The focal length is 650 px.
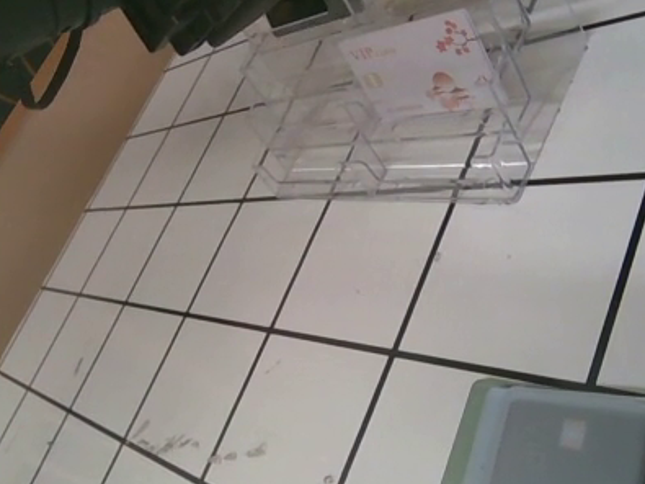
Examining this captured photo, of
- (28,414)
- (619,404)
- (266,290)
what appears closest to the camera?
(619,404)

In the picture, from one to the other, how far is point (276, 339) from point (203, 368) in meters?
0.07

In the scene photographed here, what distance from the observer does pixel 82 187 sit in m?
0.76

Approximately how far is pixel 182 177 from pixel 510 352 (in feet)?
1.30

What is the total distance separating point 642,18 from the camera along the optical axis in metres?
0.34

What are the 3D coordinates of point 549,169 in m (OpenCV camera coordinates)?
(0.110, -0.035, 0.325)

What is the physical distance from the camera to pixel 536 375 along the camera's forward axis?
0.882 feet

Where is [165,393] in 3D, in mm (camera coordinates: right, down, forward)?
(-108, 104, 433)

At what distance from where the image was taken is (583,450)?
230 millimetres

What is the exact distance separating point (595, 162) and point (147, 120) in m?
0.55

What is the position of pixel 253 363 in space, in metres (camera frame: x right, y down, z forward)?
(-0.042, 0.075, 0.389)

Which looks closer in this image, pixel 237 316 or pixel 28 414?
pixel 237 316

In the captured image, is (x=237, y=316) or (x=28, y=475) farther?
(x=28, y=475)

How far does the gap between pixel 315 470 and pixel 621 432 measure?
0.480 ft

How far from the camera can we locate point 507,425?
253 mm

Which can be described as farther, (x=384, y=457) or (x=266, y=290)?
(x=266, y=290)

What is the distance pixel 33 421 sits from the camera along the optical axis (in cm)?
53.8

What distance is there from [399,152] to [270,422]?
0.591 ft

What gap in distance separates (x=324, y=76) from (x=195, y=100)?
205 millimetres

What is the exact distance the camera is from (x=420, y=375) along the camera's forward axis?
30.6 centimetres

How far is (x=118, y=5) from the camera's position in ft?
1.10

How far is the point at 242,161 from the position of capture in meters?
0.54

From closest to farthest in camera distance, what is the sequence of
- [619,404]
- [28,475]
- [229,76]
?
[619,404], [28,475], [229,76]
